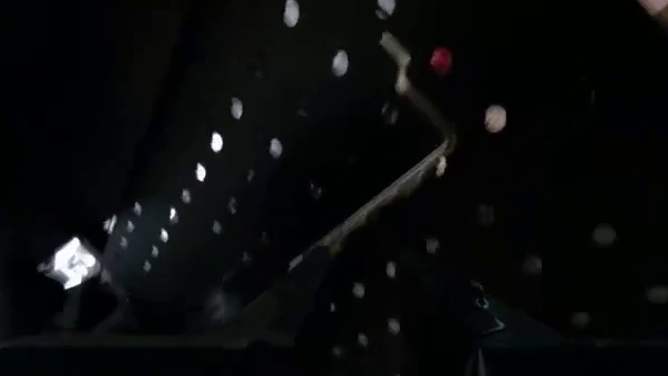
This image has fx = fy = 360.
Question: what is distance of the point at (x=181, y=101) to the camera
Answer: approximately 225mm

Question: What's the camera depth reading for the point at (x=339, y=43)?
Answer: approximately 162mm

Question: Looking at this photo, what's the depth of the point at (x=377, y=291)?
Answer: approximately 221mm

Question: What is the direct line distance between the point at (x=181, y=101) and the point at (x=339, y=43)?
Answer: approximately 117mm

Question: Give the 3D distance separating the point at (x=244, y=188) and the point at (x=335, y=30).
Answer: approximately 118mm

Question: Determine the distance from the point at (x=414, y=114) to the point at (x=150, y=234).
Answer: approximately 263mm

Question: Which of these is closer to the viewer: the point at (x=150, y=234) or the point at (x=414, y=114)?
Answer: the point at (x=414, y=114)

